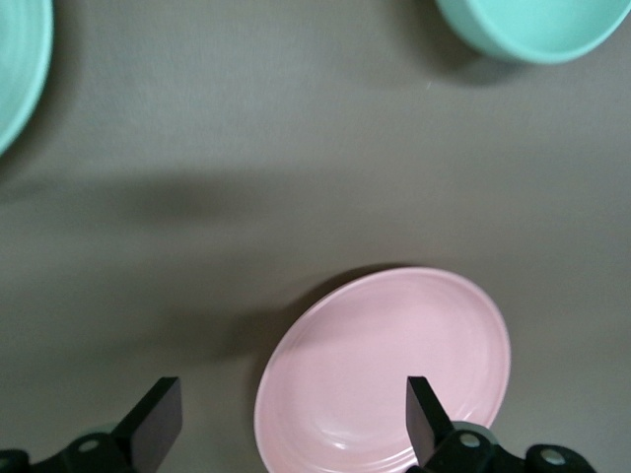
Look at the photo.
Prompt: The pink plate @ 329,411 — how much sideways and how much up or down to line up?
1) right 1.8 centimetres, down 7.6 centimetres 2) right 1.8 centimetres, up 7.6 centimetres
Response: 1

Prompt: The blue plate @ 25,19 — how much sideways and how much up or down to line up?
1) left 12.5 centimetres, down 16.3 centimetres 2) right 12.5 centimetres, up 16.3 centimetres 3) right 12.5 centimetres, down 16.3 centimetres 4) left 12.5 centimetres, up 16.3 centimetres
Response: 4

